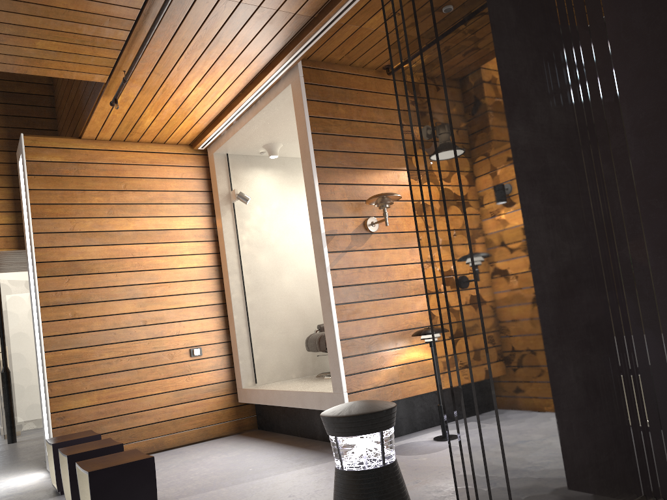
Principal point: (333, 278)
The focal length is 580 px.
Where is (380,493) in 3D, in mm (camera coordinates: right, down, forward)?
(152, 701, 1880)

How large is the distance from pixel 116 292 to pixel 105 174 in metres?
1.15

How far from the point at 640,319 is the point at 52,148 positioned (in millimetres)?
5125

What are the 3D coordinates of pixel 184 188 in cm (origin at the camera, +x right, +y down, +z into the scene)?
(-155, -94, 599)

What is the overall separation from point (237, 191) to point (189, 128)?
775mm

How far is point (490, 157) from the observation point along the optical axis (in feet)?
6.01

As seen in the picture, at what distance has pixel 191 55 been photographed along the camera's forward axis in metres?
4.22

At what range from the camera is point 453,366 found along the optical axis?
6.09 feet

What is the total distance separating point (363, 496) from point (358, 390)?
2476 mm

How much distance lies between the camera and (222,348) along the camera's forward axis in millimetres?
5969

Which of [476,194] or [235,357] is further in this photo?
[235,357]

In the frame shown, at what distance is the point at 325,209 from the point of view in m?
4.42

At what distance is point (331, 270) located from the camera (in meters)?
4.39

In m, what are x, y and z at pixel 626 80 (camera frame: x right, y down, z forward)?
(1.26, -0.86, 2.49)

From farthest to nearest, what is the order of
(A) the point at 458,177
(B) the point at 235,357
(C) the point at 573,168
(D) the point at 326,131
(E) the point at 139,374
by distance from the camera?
(B) the point at 235,357 → (E) the point at 139,374 → (D) the point at 326,131 → (C) the point at 573,168 → (A) the point at 458,177

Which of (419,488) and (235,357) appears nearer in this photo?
(419,488)

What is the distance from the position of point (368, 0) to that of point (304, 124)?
101cm

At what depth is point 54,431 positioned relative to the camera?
198 inches

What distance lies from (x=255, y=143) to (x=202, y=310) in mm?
1792

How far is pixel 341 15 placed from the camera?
3.83 m

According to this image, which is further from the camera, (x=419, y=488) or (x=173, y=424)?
(x=173, y=424)

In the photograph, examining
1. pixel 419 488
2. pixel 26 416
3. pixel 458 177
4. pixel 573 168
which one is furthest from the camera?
pixel 26 416

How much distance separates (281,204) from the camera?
6.38 meters
